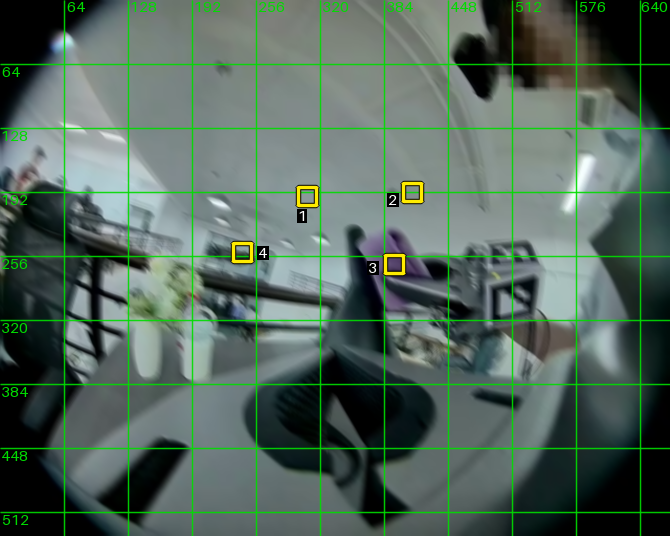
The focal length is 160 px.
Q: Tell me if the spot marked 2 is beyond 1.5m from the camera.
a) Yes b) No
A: a
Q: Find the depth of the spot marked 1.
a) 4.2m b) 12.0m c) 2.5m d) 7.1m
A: a
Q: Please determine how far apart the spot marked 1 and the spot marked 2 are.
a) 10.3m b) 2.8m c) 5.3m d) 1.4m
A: b
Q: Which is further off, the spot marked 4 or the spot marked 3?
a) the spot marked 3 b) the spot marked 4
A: b
